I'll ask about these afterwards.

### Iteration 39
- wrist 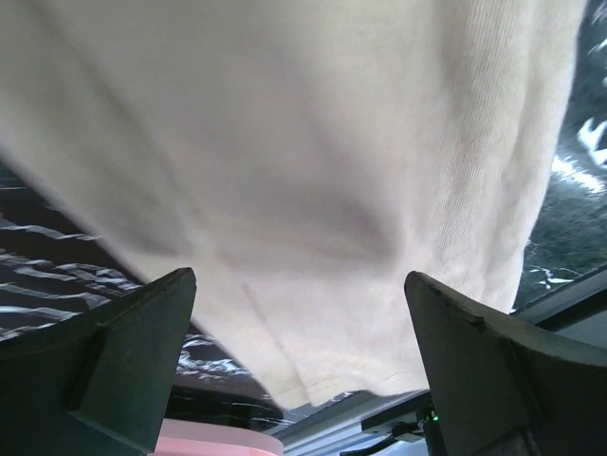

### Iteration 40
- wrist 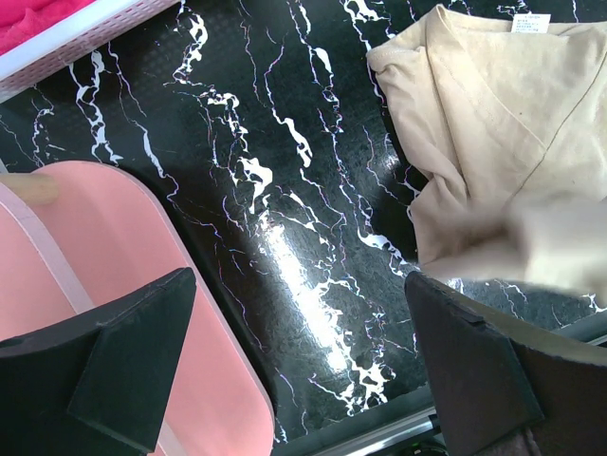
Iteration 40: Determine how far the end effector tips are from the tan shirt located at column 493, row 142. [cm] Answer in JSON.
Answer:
{"answer_cm": 27.1}
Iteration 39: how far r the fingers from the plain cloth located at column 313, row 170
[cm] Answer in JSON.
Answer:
{"answer_cm": 4.7}
